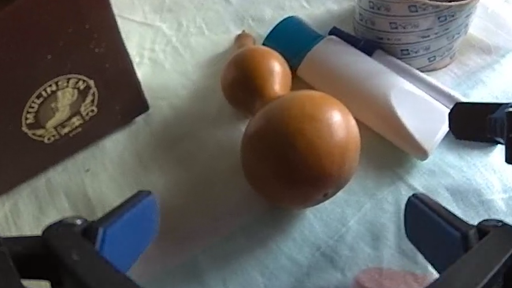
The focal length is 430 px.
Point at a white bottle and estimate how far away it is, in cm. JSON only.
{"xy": [408, 117], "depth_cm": 23.0}
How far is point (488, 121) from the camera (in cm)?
22.0
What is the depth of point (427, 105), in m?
0.237
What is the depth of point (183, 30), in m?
0.291
